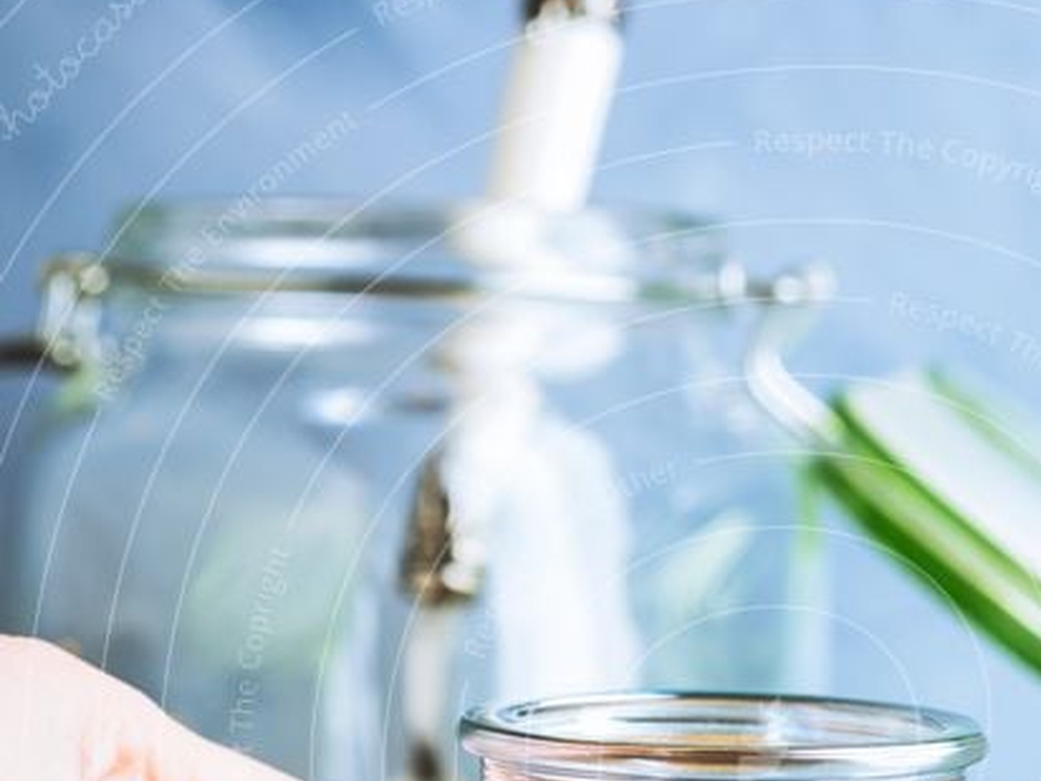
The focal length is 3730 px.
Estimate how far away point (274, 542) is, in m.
0.539
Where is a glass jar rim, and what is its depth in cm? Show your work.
Position in the image: (435, 251)
Opposite edges: (112, 241), (824, 271)
Size in pixels = √((824 - 112)² + (271 - 241)²) = 713 px
Physical size ≈ 10.2 cm
Depth = focal length × physical size / size in pixels = 3730 × 10.2 / 713 = 53.4 cm
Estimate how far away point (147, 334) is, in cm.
54.5
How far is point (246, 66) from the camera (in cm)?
59.7
